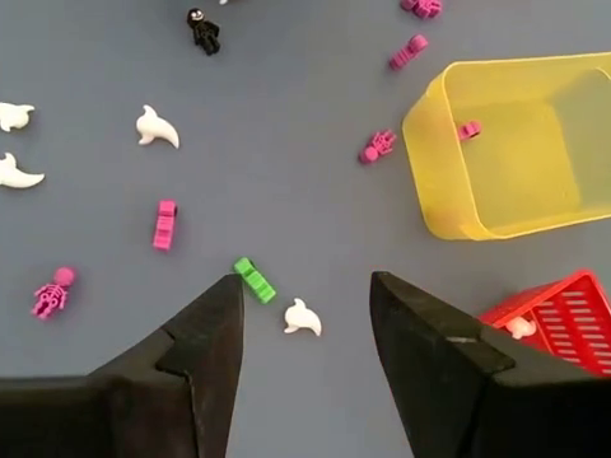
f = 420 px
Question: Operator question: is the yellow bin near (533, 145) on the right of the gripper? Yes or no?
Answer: yes

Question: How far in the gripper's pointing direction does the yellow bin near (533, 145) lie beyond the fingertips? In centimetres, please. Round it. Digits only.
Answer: 28

